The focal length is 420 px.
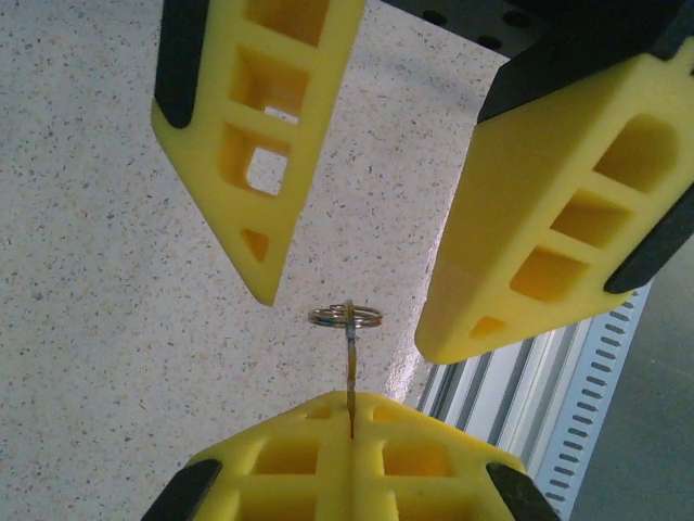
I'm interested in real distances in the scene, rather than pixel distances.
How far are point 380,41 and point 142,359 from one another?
285 mm

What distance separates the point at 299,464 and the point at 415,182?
10.47 inches

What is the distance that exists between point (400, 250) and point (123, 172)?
0.666ft

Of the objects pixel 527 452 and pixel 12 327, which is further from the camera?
pixel 527 452

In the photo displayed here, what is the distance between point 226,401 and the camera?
30.2 centimetres

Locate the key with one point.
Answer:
[350,364]

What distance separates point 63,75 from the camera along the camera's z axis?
0.282 meters

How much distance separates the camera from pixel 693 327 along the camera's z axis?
0.347 metres

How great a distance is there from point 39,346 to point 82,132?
0.149 m

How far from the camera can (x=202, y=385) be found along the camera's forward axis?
11.78 inches

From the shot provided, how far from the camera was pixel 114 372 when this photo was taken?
0.292 meters

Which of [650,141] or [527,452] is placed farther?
[527,452]

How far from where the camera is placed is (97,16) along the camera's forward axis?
0.284 m

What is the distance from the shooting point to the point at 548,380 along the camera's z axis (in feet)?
1.079

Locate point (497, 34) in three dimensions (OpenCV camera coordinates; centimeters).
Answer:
(3.6, -5.4, 10.0)

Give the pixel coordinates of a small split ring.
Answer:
(342,315)

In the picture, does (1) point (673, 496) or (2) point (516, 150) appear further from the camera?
(1) point (673, 496)

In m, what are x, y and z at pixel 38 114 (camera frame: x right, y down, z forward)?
(-0.208, -0.098, 0.281)

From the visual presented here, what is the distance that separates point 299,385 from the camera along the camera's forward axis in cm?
30.8
